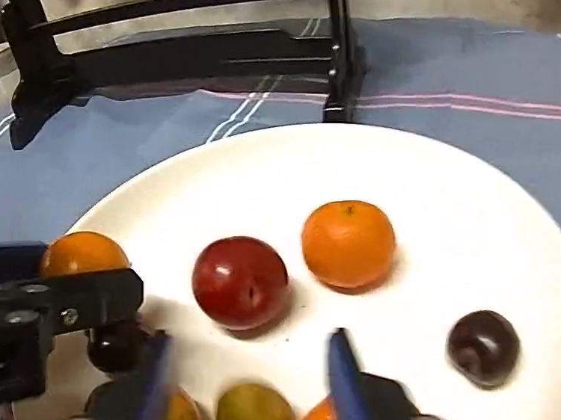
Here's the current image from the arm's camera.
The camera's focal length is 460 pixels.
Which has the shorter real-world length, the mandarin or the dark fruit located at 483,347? dark fruit
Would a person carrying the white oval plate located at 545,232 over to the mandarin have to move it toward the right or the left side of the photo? left
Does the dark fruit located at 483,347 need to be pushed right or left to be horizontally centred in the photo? left
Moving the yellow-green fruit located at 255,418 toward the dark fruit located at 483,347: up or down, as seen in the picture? up
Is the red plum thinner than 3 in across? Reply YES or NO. YES
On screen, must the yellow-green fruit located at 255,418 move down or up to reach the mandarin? up
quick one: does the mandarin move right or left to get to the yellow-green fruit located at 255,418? left
